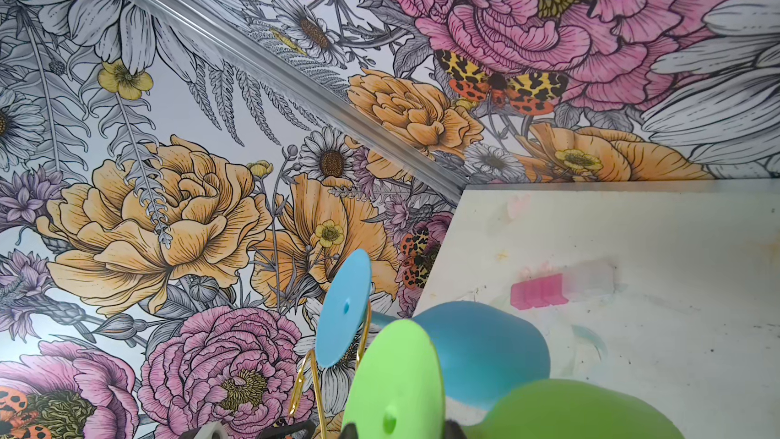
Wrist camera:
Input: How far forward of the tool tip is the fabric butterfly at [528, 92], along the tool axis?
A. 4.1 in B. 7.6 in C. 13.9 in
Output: C.
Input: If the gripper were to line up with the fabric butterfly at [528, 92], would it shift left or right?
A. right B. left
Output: A.
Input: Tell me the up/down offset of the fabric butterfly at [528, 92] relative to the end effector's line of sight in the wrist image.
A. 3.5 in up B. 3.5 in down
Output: A.
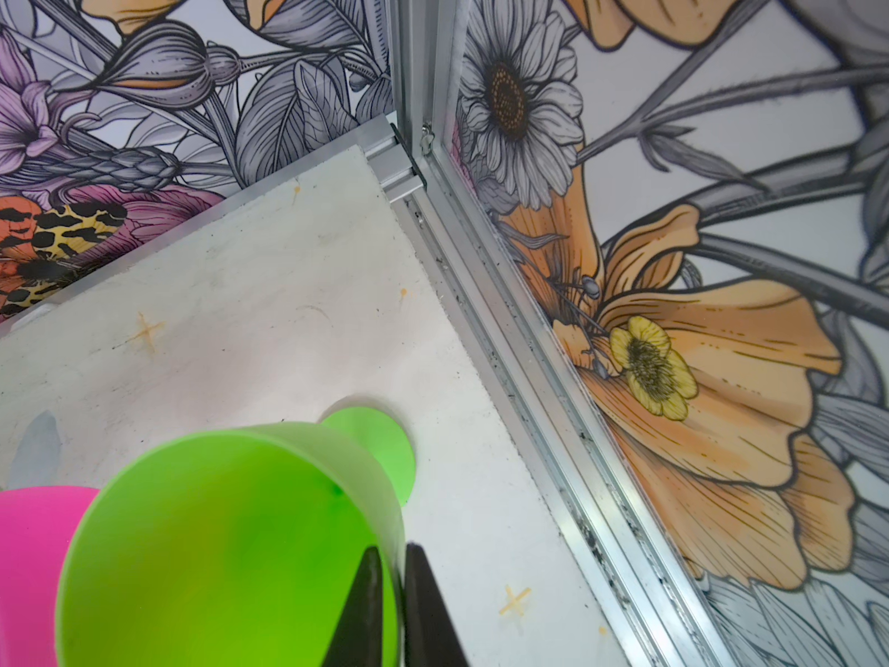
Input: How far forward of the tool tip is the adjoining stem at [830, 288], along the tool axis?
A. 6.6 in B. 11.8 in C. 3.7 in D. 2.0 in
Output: D.
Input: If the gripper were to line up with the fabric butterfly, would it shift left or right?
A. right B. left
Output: B.
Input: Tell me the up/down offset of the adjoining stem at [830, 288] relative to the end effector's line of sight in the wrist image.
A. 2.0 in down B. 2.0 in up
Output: B.
